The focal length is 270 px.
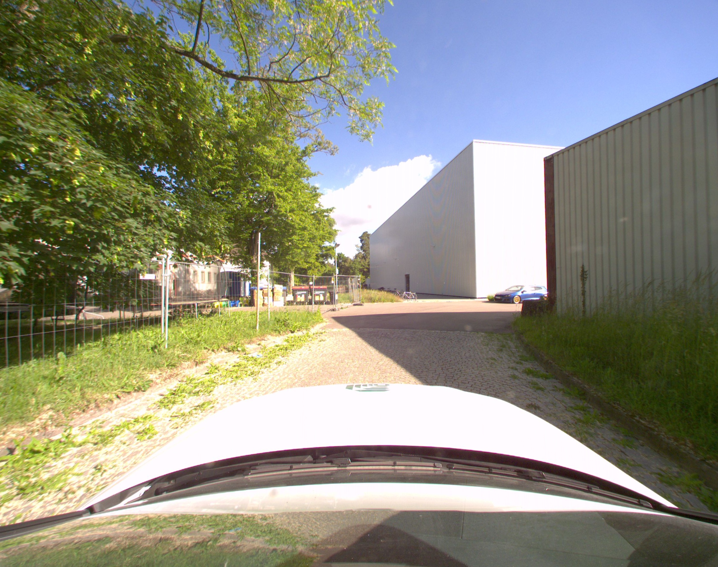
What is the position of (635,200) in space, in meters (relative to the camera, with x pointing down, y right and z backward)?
(-2.00, 6.75, -6.67)

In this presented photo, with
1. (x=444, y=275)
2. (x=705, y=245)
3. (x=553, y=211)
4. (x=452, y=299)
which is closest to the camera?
(x=705, y=245)

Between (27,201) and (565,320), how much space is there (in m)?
8.90

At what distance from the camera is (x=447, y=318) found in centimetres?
1135

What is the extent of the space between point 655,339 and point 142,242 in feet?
23.3

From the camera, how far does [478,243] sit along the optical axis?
964 inches

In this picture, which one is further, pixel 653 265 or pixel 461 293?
pixel 461 293

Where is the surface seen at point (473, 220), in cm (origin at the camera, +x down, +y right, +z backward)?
(-560, 1012, -2479)

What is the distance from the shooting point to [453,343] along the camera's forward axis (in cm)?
674

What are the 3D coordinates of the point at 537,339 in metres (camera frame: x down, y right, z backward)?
(1.24, 3.83, -5.93)

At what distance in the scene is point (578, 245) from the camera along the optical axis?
8.13m

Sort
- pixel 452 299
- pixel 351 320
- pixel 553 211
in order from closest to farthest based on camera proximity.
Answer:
pixel 553 211, pixel 351 320, pixel 452 299

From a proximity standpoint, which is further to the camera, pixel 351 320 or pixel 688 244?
pixel 351 320

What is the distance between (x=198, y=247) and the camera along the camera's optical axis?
25.2 feet

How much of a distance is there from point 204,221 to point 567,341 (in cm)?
818

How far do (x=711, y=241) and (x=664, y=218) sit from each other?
3.20 feet

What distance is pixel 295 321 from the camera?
902cm

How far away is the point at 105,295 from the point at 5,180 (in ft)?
19.6

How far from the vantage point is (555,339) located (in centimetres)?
551

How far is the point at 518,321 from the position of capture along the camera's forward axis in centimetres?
862

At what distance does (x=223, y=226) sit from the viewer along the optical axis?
638 centimetres

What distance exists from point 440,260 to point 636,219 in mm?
24993

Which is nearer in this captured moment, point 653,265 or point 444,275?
point 653,265
